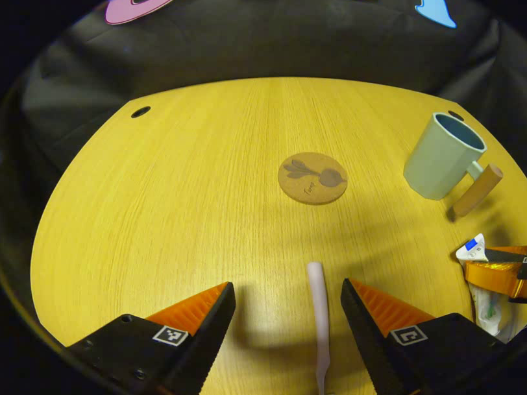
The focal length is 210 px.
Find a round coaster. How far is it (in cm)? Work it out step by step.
Position in the image: (313, 178)
Endpoints: (278, 178), (347, 178)
Size in pixels = 347 - 278 = 69 px
Physical size: about 8.0 cm
Depth = focal length * physical size / size in pixels = 210 * 8.0 / 69 = 24.3 cm
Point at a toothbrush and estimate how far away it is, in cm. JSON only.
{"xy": [320, 325], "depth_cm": 13.7}
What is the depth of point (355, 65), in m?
0.42
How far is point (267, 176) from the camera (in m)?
0.24
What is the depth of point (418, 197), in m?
0.22
